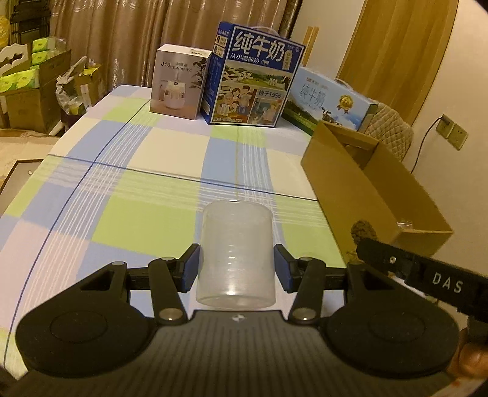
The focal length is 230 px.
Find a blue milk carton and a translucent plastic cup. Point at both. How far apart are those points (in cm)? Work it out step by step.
Blue milk carton: pixel (253, 66), depth ≈ 51.3 cm
Translucent plastic cup: pixel (236, 266), depth ≈ 12.6 cm
Gap across the image ≈ 36.5 cm
Depth gap = 51.3 − 12.6 = 38.7 cm
Distance = √(gap across the image² + depth gap²) = √(36.5² + 38.7²) = 53.2 cm
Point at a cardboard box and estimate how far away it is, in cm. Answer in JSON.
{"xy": [358, 181], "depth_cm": 33.9}
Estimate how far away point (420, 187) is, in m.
0.39
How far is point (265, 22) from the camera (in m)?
1.17
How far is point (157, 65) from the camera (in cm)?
48.1
